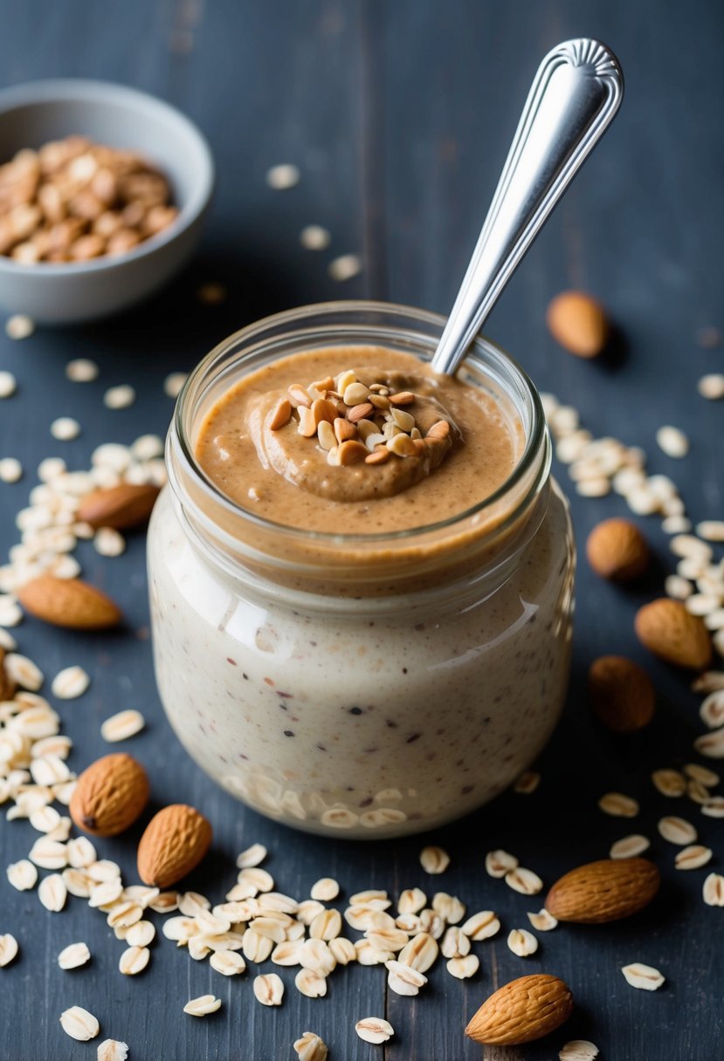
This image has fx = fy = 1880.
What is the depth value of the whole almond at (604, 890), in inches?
15.7 inches
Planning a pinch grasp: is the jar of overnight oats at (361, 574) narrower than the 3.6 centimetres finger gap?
Nope
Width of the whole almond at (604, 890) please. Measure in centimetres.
1.3 centimetres
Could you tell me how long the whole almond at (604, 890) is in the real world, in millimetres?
25 millimetres
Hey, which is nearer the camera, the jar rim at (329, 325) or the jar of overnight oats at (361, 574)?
The jar of overnight oats
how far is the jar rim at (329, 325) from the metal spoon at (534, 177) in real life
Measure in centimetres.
6.5 centimetres
